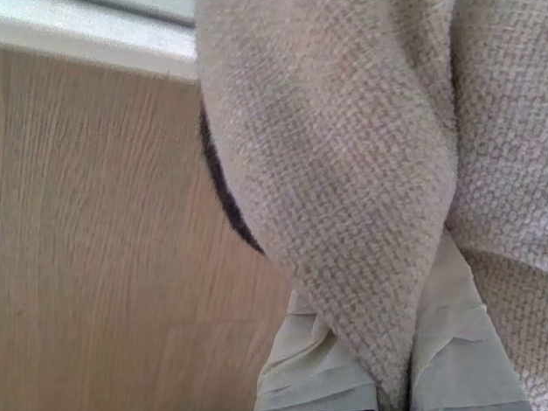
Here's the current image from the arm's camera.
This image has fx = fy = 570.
- Need depth of the surface at (95, 246) from the camera. Reply in plain English.
- The estimated depth of the surface at (95, 246) from the camera is 436 mm.
- How far would I have to move to get from the surface at (144, 120) to the surface at (60, 337) in a straight line? Reply in plain English.
- From the surface at (144, 120) to the surface at (60, 337) it is 180 mm.
- How far back from the lens is the surface at (72, 5)? Reply in plain English.
- The surface at (72, 5) sits 314 mm from the camera.
- In this picture, how far from the camera is the surface at (144, 120)? Reply in plain English.
- The surface at (144, 120) has a depth from the camera of 419 mm.
- In three-dimensional space, how far apart are the surface at (38, 298) and the surface at (95, 246)? Reply in plain English.
- The 3D distance between the surface at (38, 298) and the surface at (95, 246) comes to 56 mm.
- what depth is the surface at (162, 80) at
Reply in plain English.
- Seen from the camera, the surface at (162, 80) lies at a depth of 414 mm.
